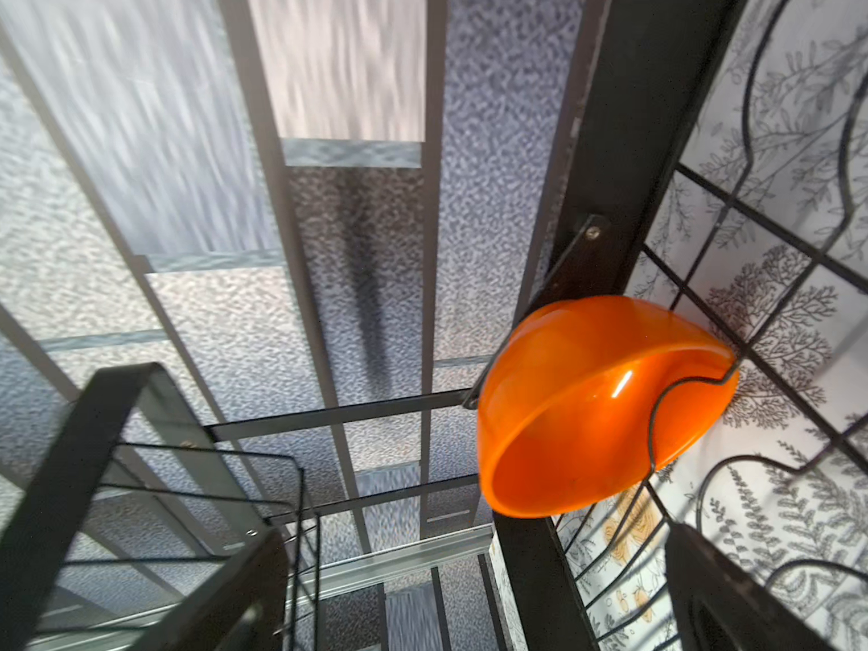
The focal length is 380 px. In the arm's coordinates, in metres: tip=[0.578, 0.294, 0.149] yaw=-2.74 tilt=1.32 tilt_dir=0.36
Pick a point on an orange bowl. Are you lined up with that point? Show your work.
Orange bowl: at (591, 358)
Spot straight below the gripper: (866, 454)
Error right in the picture ≈ -0.035 m
Error up in the picture ≈ 0.025 m
Picture right, in the arm's axes = (cos(yaw), sin(yaw)) = (cos(-2.74), sin(-2.74)) = (-0.920, -0.391)
Picture up, in the arm's axes = (-sin(yaw), cos(yaw)) = (0.391, -0.920)
Move = error right · picture right + error up · picture up = -0.035 · (-0.920, -0.391) + 0.025 · (0.391, -0.920) = (0.042, -0.009) m
Target = tip + move = (0.578, 0.294) + (0.042, -0.009) = (0.620, 0.285) m
Distance to move = √(0.042² + (-0.009)²) = 0.043 m
Lined up (within 0.02 m)? 0.043 ≥ 0.02, so no
